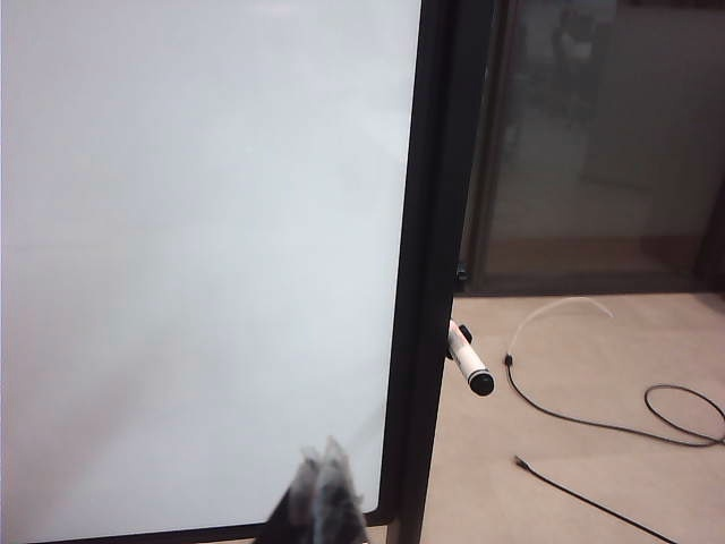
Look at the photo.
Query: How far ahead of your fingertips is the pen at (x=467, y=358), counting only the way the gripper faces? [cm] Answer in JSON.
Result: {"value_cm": 19.6}
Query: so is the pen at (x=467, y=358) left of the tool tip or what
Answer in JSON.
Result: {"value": false}
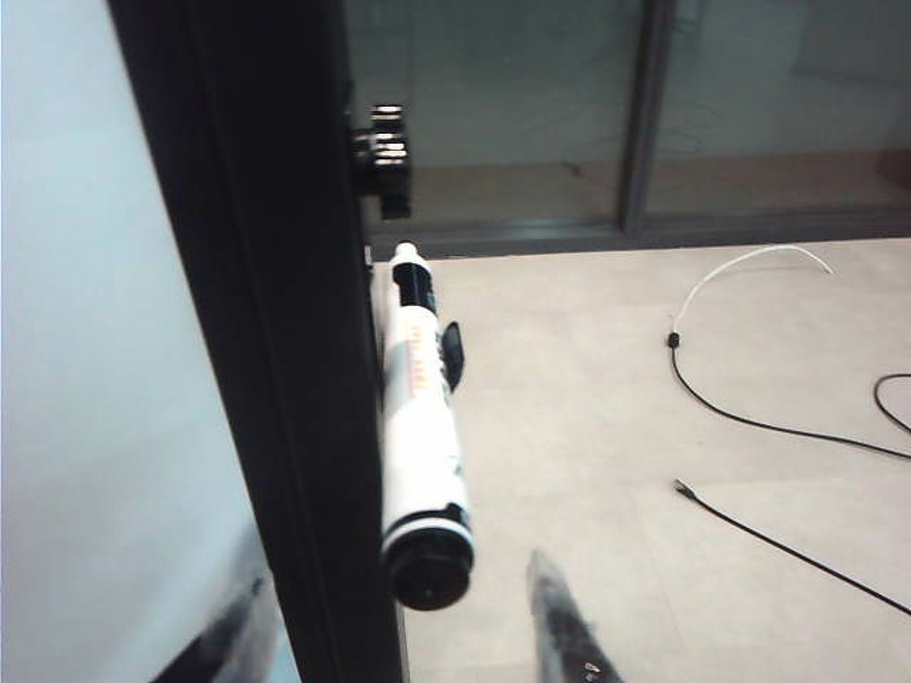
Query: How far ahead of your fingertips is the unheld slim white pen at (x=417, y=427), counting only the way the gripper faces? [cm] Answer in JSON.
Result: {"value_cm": 3.8}
